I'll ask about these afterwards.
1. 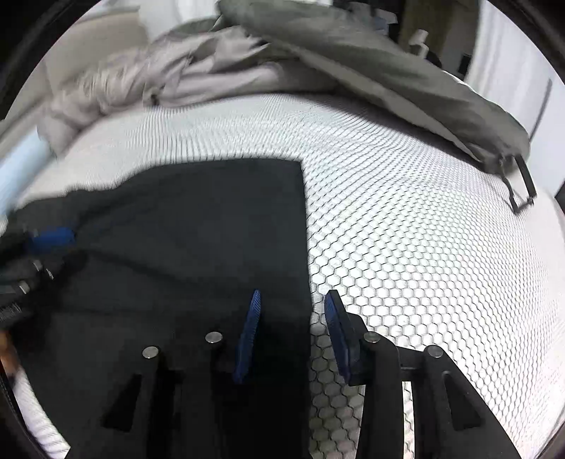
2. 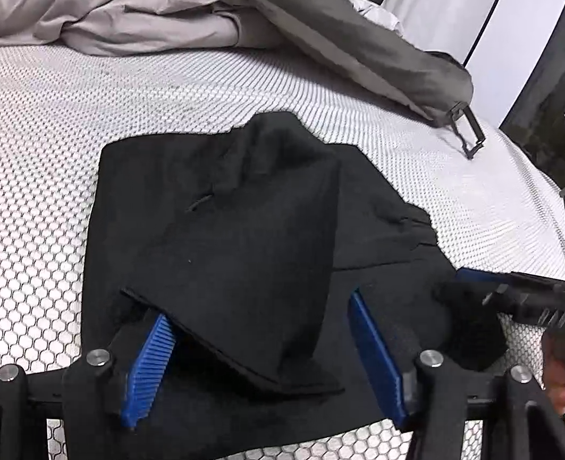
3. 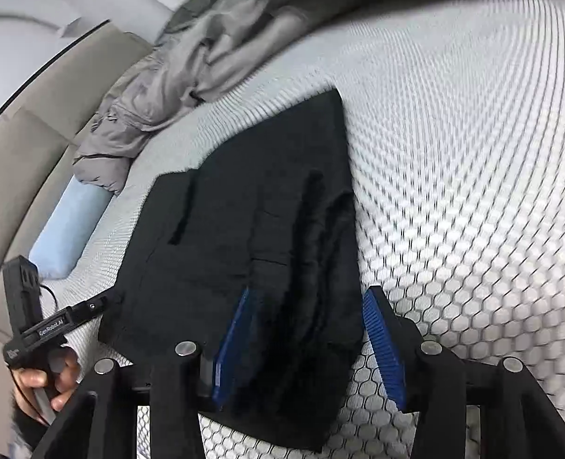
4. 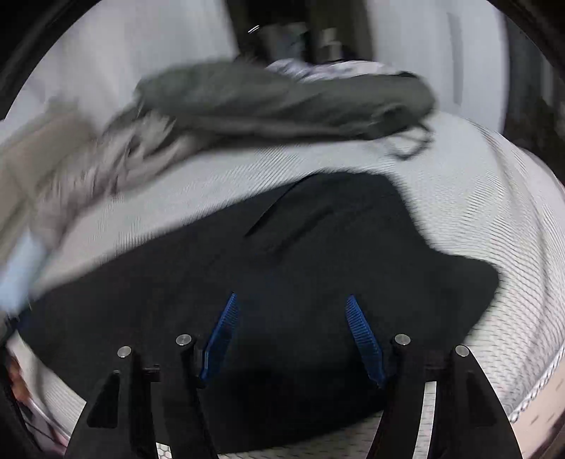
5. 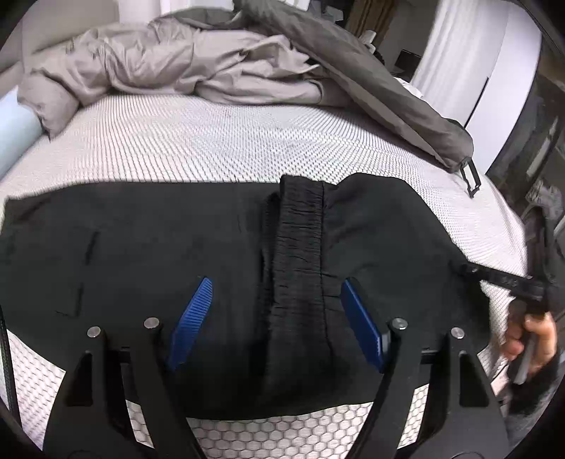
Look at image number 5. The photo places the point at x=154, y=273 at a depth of 16.3 centimeters.
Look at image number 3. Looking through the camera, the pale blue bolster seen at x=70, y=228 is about 70.4 centimeters away.
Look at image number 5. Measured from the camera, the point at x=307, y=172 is 30.1 centimeters away.
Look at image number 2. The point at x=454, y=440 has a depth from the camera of 5.2 centimeters.
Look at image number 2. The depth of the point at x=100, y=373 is 6.7 centimeters.
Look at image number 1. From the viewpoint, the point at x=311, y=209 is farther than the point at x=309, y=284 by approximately 4.2 centimeters.
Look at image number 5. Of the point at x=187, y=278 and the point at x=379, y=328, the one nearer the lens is the point at x=379, y=328.
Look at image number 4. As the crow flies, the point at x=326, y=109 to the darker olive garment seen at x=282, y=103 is 9.7 centimeters.
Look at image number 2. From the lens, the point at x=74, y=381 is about 6.3 centimeters away.
